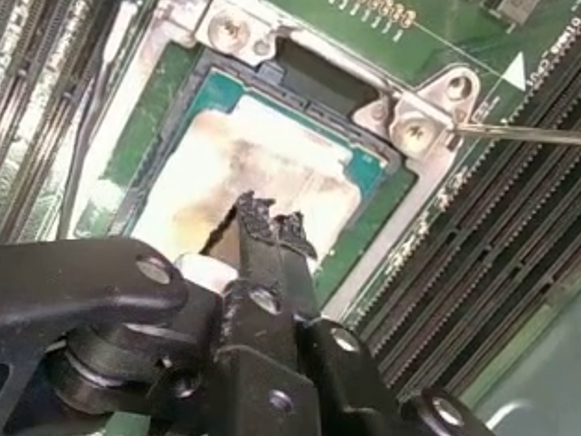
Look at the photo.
Looking through the camera, the surface at (x=385, y=205) is about 7.1 in away.
In the depth comparison of the surface at (x=303, y=34) and the surface at (x=407, y=314), the closer one is the surface at (x=303, y=34).
In camera coordinates, the surface at (x=535, y=154) has a depth of 7.1 in.
